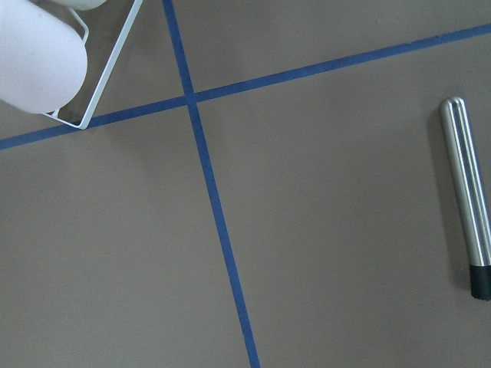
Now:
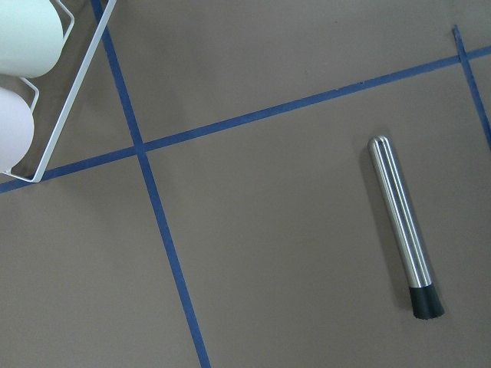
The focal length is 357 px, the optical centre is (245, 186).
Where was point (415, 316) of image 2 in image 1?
[473, 296]
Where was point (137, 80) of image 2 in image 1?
[191, 23]
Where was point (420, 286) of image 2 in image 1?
[482, 264]
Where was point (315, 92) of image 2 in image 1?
[385, 45]
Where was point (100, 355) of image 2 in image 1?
[141, 308]
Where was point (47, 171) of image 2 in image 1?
[94, 117]
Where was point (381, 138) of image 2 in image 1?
[456, 100]
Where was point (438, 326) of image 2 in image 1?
out of view
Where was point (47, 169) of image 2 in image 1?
[95, 115]
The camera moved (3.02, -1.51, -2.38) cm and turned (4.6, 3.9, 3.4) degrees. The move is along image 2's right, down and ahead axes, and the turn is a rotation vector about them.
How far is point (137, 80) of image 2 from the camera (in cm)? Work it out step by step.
Match in image 1: (191, 23)
Lens distortion: small
With the camera's turn undone = (191, 23) rotated by (-4.6, -3.9, -3.4) degrees = (159, 59)
Shift in x = 159 - 137 = 22 px
Pixels from centre = 159 - 245 = -86 px
Depth = (focal length · move right - pixels from centre · move ahead) / shift = (357 · 3.02 - (-86) · (-2.38)) / 22 = (1078.14 - 204.68) / 22 = 873.46 / 22 = 39.7 cm
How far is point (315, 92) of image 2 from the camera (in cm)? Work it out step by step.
Match in image 1: (385, 45)
Lens distortion: small
With the camera's turn undone = (385, 45) rotated by (-4.6, -3.9, -3.4) degrees = (347, 73)
Shift in x = 347 - 315 = 32 px
Pixels from centre = 347 - 245 = 102 px
Depth = (focal length · move right - pixels from centre · move ahead) / shift = (357 · 3.02 - 102 · (-2.38)) / 32 = (1078.14 - (-242.76)) / 32 = 1320.9 / 32 = 41.3 cm
